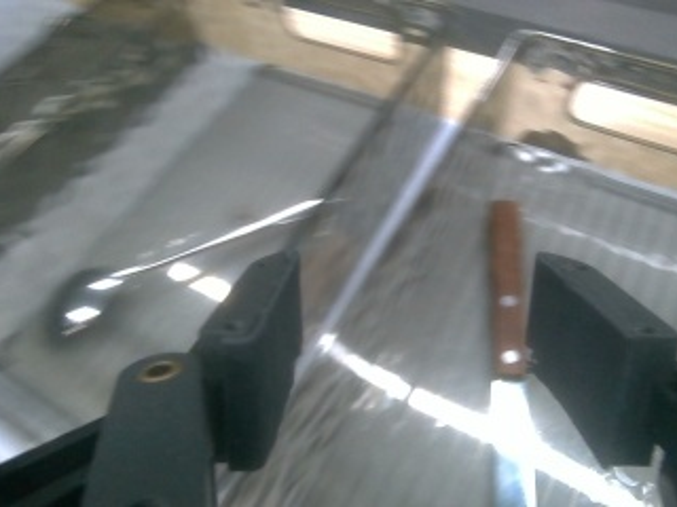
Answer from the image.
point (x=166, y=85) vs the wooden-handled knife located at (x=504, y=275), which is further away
point (x=166, y=85)

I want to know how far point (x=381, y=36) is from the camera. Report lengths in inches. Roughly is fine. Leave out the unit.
11

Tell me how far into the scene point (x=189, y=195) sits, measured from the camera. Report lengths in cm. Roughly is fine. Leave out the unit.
29

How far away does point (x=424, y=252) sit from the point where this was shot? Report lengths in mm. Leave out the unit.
226

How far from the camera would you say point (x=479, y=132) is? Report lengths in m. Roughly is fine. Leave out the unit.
0.22

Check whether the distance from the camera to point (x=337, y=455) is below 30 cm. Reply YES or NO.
YES

